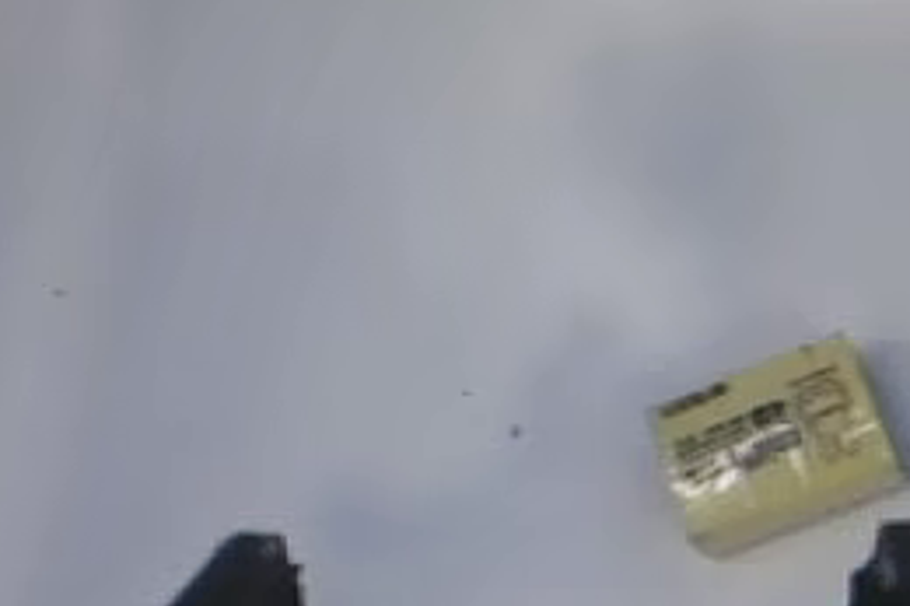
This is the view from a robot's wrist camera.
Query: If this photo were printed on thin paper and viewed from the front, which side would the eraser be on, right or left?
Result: right
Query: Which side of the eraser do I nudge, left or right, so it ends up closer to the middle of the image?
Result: right
